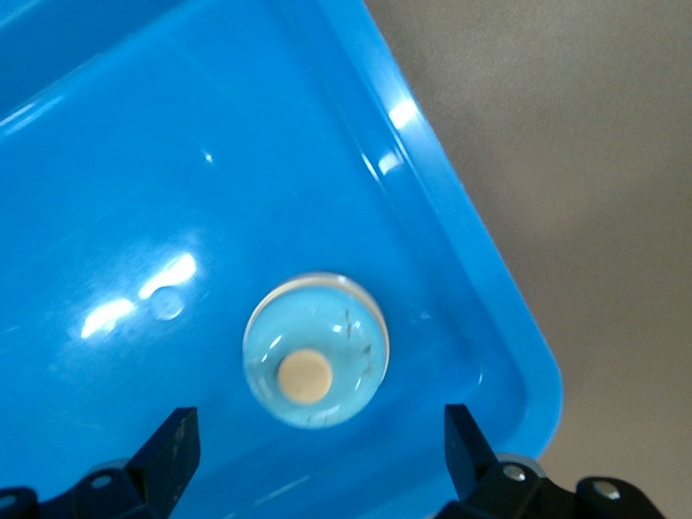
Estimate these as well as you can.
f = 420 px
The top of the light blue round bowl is 0.04 metres above the table.
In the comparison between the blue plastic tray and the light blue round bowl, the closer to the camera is the light blue round bowl.
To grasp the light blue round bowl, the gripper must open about 0.06 metres.
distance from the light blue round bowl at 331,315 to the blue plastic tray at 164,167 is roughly 0.10 metres
